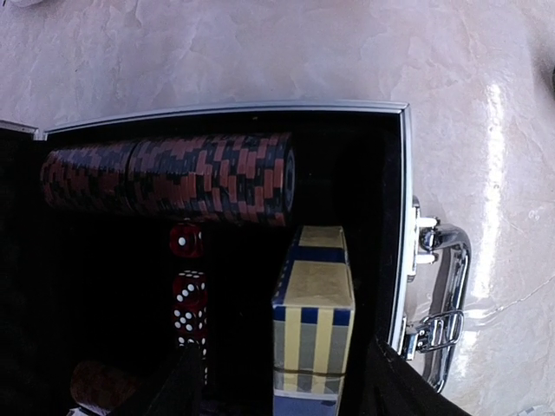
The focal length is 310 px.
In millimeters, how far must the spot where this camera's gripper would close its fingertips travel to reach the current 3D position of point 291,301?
35

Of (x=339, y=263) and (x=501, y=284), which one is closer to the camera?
(x=339, y=263)

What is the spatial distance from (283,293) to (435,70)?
136 millimetres

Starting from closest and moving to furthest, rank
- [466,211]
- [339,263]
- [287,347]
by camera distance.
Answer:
1. [287,347]
2. [339,263]
3. [466,211]

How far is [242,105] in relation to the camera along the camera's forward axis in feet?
0.402

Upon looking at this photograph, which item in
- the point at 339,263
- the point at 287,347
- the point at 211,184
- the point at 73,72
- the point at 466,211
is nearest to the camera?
the point at 287,347

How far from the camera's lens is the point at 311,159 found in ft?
0.469

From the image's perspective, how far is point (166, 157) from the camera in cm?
11.9

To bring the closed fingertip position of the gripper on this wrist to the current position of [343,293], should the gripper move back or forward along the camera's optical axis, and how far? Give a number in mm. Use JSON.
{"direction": "back", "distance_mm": 18}

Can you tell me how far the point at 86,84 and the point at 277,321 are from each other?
8.28 inches

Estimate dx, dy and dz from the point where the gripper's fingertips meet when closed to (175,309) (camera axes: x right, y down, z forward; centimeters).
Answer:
(-5.4, 0.2, 5.2)

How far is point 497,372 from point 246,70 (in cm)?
23.0

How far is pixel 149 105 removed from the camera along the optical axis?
16.8cm

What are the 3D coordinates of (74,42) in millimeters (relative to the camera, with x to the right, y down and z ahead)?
(-163, -133, 181)

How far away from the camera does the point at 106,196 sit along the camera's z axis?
5.02 inches

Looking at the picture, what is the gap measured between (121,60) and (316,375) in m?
0.209

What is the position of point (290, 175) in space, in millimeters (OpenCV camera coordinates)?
(5, -14, 125)

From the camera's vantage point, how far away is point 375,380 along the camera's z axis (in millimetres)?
82

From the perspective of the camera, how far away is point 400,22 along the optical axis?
13.5 centimetres

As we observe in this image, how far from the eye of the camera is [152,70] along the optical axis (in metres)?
0.166

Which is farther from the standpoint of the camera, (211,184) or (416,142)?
(416,142)

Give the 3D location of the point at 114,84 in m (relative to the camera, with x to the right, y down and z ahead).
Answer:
(-0.110, -0.083, 0.173)

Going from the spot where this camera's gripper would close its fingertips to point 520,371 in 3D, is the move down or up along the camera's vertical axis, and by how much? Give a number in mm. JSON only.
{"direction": "down", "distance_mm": 51}

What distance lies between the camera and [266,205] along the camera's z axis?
4.43 inches

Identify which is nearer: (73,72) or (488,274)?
(488,274)

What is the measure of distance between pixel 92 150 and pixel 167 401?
0.400 ft

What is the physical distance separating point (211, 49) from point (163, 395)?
0.550 feet
